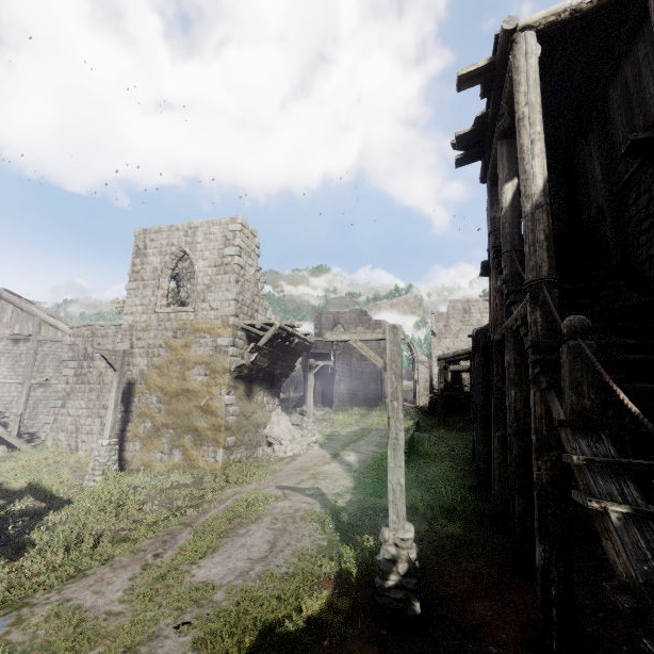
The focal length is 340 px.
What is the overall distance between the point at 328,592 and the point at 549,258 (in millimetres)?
6789

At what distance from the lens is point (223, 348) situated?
48.4 feet

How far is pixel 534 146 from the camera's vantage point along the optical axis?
5982 millimetres

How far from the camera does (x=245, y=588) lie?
232 inches

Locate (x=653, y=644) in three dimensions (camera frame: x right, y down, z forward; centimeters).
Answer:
(205, 200, 214)

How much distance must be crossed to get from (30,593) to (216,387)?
8.91 m

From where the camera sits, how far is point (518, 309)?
6.36m

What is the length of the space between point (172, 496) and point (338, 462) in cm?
668

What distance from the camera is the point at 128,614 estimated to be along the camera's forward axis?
5.34 meters

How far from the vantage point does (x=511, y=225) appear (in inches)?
315

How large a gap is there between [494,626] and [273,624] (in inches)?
134

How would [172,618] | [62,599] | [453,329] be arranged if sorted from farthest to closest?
[453,329] > [62,599] > [172,618]

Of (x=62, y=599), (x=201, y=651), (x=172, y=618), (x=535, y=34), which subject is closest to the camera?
(x=201, y=651)

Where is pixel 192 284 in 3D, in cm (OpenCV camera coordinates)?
(-837, -260, 2116)

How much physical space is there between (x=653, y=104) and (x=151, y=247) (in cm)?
1817

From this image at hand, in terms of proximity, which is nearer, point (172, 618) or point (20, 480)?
point (172, 618)

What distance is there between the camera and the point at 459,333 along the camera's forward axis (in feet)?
115

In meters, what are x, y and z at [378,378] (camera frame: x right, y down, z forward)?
(5.53, 5.56, 36.55)

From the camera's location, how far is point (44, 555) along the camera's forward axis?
308 inches

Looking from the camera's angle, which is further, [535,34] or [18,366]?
[18,366]

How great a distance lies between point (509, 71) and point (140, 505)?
1492cm

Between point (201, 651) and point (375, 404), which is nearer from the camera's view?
point (201, 651)

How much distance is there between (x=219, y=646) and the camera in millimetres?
4565
